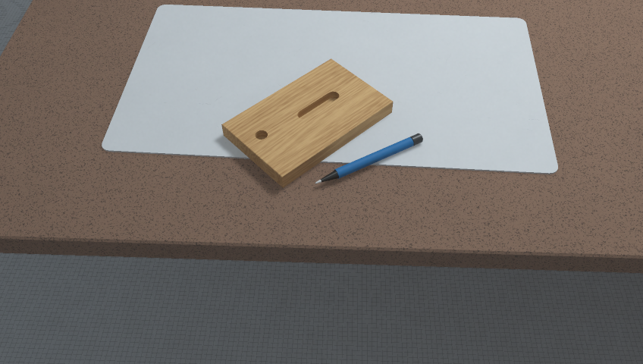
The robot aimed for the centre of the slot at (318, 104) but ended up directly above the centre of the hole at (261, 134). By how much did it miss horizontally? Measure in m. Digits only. 0.07
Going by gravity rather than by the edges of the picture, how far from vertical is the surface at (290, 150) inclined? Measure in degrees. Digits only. 90
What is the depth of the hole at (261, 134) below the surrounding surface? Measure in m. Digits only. 0.01
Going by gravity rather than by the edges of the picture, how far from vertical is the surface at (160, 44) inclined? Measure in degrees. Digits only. 90
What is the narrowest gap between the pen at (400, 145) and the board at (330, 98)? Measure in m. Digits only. 0.02
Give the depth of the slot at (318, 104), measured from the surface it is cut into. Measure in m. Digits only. 0.01
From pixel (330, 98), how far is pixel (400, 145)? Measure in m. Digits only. 0.10
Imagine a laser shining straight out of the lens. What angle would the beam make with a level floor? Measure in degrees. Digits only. 51
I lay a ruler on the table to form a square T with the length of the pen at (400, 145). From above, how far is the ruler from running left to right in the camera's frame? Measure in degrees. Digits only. 61
